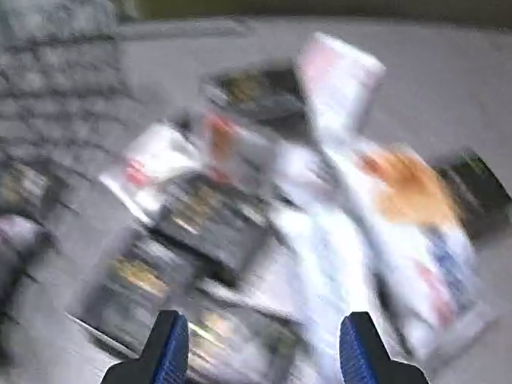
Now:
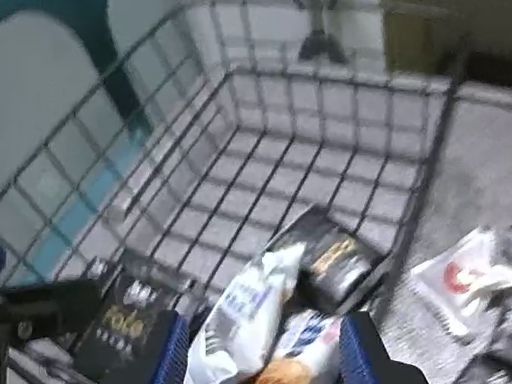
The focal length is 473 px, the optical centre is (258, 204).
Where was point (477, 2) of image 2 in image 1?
out of view
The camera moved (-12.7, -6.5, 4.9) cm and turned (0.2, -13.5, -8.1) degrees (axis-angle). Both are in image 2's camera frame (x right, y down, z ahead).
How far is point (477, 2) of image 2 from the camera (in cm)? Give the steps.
In image 1: out of view, so can't triangulate
Depth ≈ 75.2 cm
